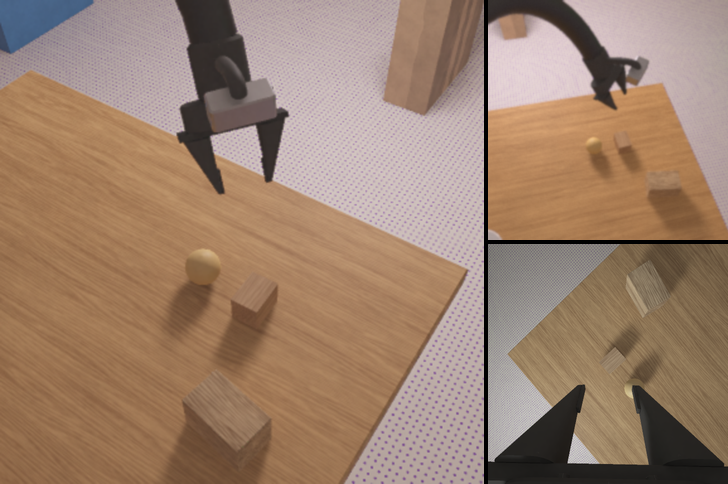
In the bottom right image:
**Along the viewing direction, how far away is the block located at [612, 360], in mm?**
It's 256 mm away.

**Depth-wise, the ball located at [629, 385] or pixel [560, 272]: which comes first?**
The closer one is the ball located at [629, 385].

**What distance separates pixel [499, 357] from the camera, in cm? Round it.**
The camera is 104 cm from pixel [499, 357].

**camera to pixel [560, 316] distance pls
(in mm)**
291 mm.

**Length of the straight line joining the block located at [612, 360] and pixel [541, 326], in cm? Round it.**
The distance is about 19 cm.

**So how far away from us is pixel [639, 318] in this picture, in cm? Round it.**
Roughly 28 cm from the viewpoint.

